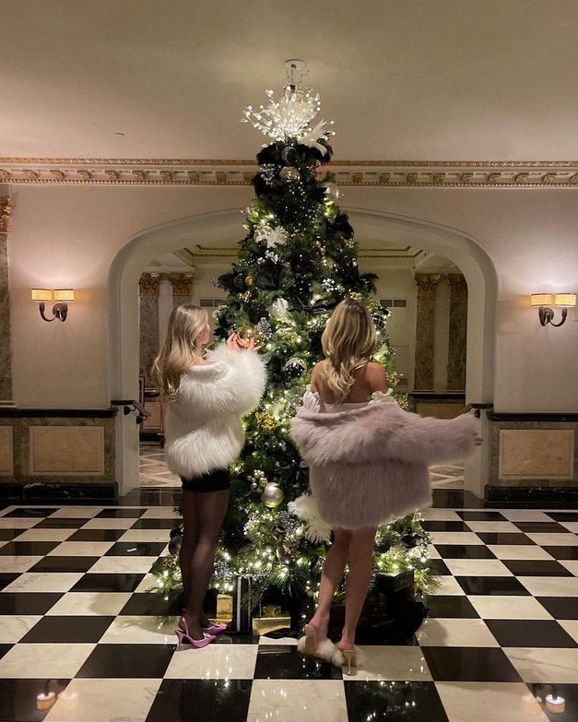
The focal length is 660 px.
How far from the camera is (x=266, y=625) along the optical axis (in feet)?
11.4

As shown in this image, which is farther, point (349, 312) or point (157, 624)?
point (157, 624)

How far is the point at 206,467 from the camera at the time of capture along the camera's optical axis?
3.15 metres

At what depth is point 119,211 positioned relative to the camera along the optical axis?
21.4 feet

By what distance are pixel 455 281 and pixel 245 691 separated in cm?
932

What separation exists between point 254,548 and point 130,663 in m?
0.86

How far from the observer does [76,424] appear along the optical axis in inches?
259

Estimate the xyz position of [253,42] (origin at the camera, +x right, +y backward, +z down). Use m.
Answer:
(-0.20, -3.73, -1.78)

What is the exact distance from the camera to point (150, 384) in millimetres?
12318

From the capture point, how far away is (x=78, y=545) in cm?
509

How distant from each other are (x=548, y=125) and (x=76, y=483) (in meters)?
5.34

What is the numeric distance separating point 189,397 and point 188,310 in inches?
16.5

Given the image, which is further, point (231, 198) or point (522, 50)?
point (231, 198)

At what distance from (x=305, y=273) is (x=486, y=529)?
10.6 feet

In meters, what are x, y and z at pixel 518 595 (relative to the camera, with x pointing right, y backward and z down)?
(1.44, -4.06, 1.47)

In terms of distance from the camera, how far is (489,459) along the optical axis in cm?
657

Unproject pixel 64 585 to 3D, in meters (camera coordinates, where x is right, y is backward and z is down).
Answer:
(-1.45, -4.21, 1.44)

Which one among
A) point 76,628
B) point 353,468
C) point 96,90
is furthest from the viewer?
point 96,90

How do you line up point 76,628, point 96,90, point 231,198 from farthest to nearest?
1. point 231,198
2. point 96,90
3. point 76,628

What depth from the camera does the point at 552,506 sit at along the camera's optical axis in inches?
253

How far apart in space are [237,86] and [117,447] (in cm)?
381

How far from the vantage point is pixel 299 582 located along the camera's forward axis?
3528mm

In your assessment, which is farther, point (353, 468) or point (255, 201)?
point (255, 201)
